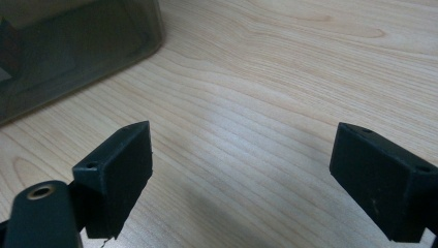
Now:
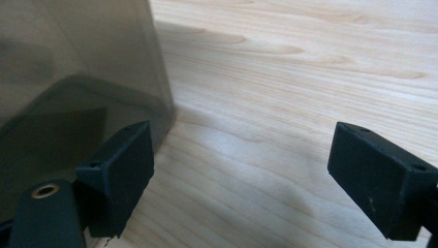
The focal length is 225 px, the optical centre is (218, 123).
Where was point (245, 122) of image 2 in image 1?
[411, 135]
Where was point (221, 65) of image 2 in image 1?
[362, 63]
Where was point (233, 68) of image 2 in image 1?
[379, 68]
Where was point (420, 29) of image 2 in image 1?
out of view
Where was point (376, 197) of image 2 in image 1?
on the gripper
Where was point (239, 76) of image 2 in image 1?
[388, 79]
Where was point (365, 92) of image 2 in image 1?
out of view
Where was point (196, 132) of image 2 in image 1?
hidden
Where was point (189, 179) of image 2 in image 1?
hidden
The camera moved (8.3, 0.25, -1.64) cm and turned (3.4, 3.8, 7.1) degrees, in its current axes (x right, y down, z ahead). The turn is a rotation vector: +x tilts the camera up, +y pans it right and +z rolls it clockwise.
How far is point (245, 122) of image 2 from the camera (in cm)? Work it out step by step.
Match in image 1: (411, 135)
Lens distortion: small
Without the rotation = (411, 135) rotated by (-3.4, -3.8, -7.1) degrees = (388, 126)
Shift in x = 388 - 245 = 143 px
Pixels from centre = 388 - 218 = 170 px
Depth = (focal length × move right - pixels from centre × move ahead) / shift = (225 × 8.3 - 170 × (-1.64)) / 143 = (1867.5 - (-278.8)) / 143 = 2146.3 / 143 = 15.0 cm
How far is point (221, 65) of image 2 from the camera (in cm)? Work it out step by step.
Match in image 1: (362, 63)
Lens distortion: small
Without the rotation = (362, 63) rotated by (-3.4, -3.8, -7.1) degrees = (333, 64)
Shift in x = 333 - 221 = 112 px
Pixels from centre = 333 - 218 = 115 px
Depth = (focal length × move right - pixels from centre × move ahead) / shift = (225 × 8.3 - 115 × (-1.64)) / 112 = (1867.5 - (-188.6)) / 112 = 2056.1 / 112 = 18.4 cm
